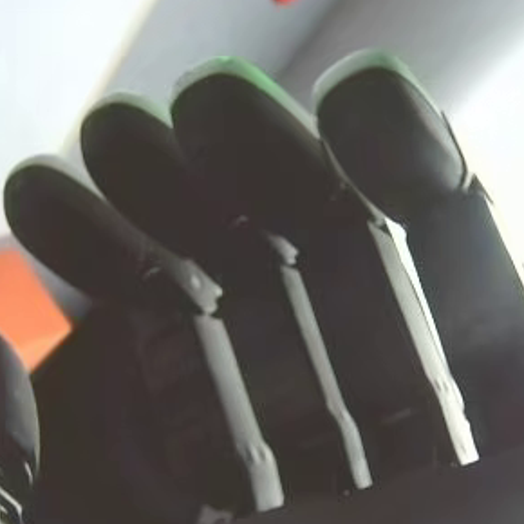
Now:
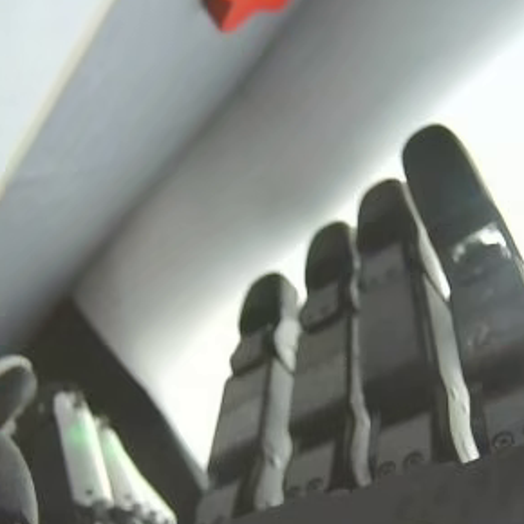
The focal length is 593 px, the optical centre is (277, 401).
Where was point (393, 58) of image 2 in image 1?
[449, 31]
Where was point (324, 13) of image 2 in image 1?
out of view
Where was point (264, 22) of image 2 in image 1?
out of view
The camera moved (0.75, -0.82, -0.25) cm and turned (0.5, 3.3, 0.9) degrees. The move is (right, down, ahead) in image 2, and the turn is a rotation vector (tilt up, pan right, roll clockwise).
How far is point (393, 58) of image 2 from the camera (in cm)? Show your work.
Same point in image 1: (449, 31)
Lens distortion: small
With the camera's turn undone = (449, 31) rotated by (-0.5, -3.3, -0.9) degrees = (406, 41)
Shift in y = 41 - 58 = -17 px
Pixels from centre = 41 - 401 = -360 px
Depth = (focal length * move down - pixels from centre * move ahead) / shift = (593 * (-0.82) - (-360) * (-0.25)) / (-17) = (-486.26 - 90) / (-17) = -576.26 / (-17) = 33.9 cm
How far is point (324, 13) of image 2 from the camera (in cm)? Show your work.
Same point in image 1: out of view, so can't triangulate
Depth: about 33.6 cm
